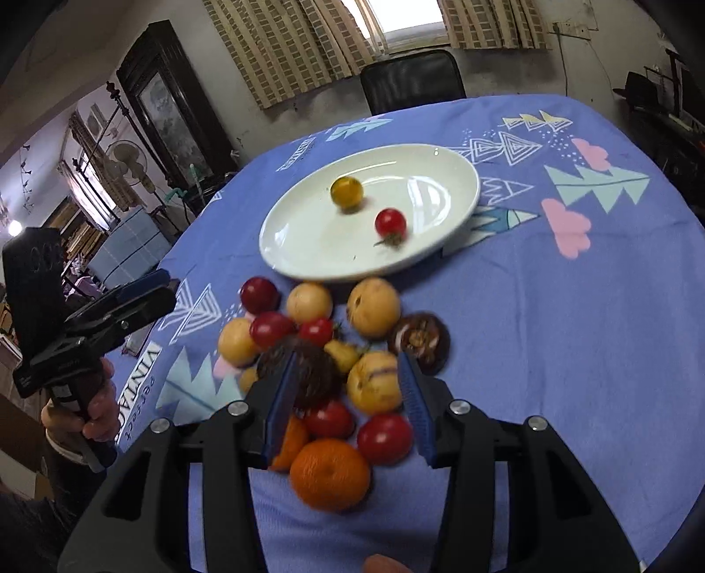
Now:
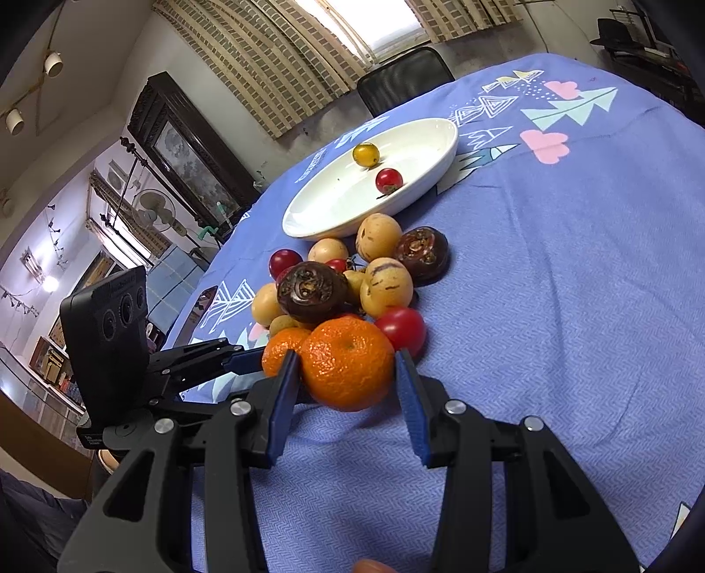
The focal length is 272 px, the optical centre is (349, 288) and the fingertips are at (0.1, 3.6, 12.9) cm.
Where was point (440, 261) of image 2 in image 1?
[439, 360]
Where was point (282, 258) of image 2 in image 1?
[256, 289]
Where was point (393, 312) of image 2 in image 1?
[384, 421]
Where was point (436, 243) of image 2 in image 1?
[438, 343]
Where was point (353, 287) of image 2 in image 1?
[339, 366]
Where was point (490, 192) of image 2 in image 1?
[500, 277]
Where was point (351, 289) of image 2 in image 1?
[338, 369]
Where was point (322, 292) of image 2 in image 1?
[308, 383]
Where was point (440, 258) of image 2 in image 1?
[440, 358]
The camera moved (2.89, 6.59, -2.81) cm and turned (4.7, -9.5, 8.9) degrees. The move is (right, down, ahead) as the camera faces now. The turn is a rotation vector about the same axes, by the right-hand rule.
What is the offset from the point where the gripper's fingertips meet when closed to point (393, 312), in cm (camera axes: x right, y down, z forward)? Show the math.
In image 1: (384, 421)
Lens distortion: too large to triangulate
Depth by eye ≈ 15.0 cm
Right of the camera = (x − centre x) × depth ÷ focal length = (393 − 349) × 15.0 ÷ 272 = 2.4 cm
Down from the camera = (y − centre y) × depth ÷ focal length = (312 − 288) × 15.0 ÷ 272 = 1.3 cm
From the fingertips = (right, down, depth) − fingertips = (2.4, 1.3, 15.0) − (0.1, 3.6, 12.9) = (2.3, -2.3, 2.1) cm
If I closed now, would that point be between the fingertips? no
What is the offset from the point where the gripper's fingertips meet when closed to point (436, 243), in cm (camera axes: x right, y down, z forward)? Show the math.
In image 1: (438, 343)
Lens distortion: small
With the camera's turn undone = (438, 343) rotated by (-4.7, 9.5, -8.9) degrees = (504, 352)
Disparity in y = 352 − 243 = 109 px
Pixels from centre = 352 − 288 = 64 px
Depth = (focal length × move down − pixels from centre × move ahead) ÷ disparity = (272 × 6.59 − 64 × (-2.81)) ÷ 109 = (1792.48 − (-179.84)) ÷ 109 = 1972.32 ÷ 109 = 18.1 cm
Right of the camera ≈ 6.1 cm
Down from the camera ≈ -3.1 cm
From the fingertips = (right, down, depth) − fingertips = (6.1, -3.1, 18.1) − (0.1, 3.6, 12.9) = (6.0, -6.7, 5.2) cm
If I closed now, would that point be between the fingertips? no
